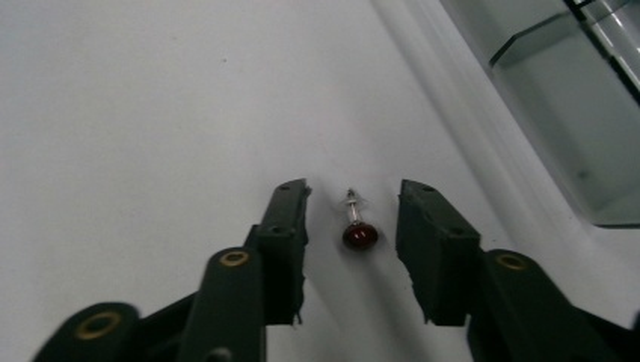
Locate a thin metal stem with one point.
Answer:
(353,211)

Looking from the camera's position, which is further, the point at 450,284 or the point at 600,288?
the point at 600,288

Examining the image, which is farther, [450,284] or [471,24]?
[471,24]

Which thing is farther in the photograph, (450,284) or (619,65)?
(619,65)

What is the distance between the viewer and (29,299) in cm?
11.1

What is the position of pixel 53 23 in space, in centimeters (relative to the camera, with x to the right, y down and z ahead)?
(-10.5, -6.2, 12.9)

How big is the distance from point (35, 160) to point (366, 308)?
0.424 ft

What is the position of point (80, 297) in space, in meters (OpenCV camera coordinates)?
(-0.081, 0.040, 0.110)

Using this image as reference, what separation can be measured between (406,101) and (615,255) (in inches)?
3.31

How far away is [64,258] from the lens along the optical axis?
0.113 m

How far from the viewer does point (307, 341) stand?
0.105 meters

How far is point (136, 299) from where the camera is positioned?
0.109 metres

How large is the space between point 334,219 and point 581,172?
0.280ft

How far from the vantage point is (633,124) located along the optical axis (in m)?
0.113

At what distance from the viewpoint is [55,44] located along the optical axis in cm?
12.7

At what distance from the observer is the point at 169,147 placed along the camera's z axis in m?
0.118

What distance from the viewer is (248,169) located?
115mm

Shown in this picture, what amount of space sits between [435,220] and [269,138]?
2.65 inches
